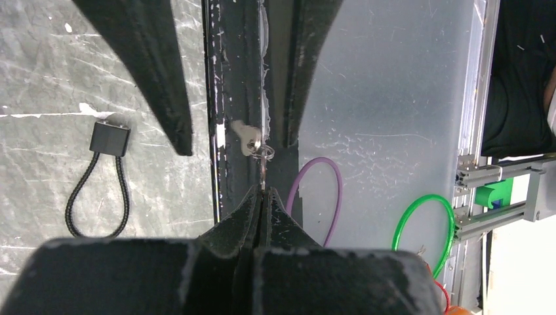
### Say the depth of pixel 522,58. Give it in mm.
Its depth is about 727 millimetres.

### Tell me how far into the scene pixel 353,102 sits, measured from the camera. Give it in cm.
Pixel 353,102 sits about 44.4 centimetres away.

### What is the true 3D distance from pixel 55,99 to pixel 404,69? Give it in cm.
roughly 49.3 centimetres

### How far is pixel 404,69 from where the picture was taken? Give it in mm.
481 millimetres, roughly.

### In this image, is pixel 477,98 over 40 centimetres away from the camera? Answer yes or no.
yes

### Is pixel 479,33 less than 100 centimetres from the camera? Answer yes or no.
yes

